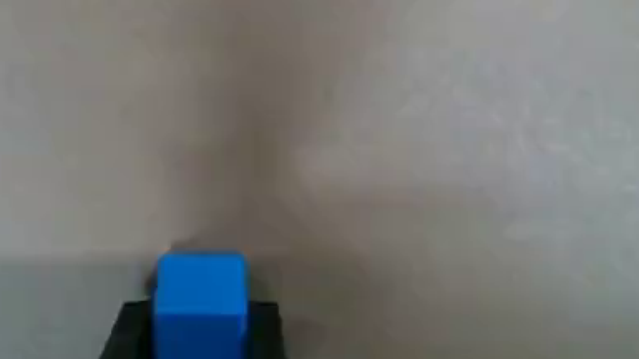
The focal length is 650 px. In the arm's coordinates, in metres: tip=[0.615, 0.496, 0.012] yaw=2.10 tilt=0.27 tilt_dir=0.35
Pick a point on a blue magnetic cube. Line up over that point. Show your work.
Blue magnetic cube: at (201, 288)
Going straight down, the gripper lands at: (204, 329)
Error right in the picture ≈ 0.000 m
Error up in the picture ≈ 0.021 m
Picture right, in the arm's axes = (cos(yaw), sin(yaw)) = (cos(2.10), sin(2.10)) = (-0.505, 0.863)
Picture up, in the arm's axes = (-sin(yaw), cos(yaw)) = (-0.863, -0.505)
Move = error right · picture right + error up · picture up = 0.000 · (-0.505, 0.863) + 0.021 · (-0.863, -0.505) = (-0.018, -0.011) m
New position = tip + move = (0.615, 0.496) + (-0.018, -0.011) = (0.597, 0.485) m
Length of the move = √((-0.018)² + (-0.011)²) = 0.021 m
Lined up to begin with (within 0.02 m)? 0.021 ≥ 0.02, so no
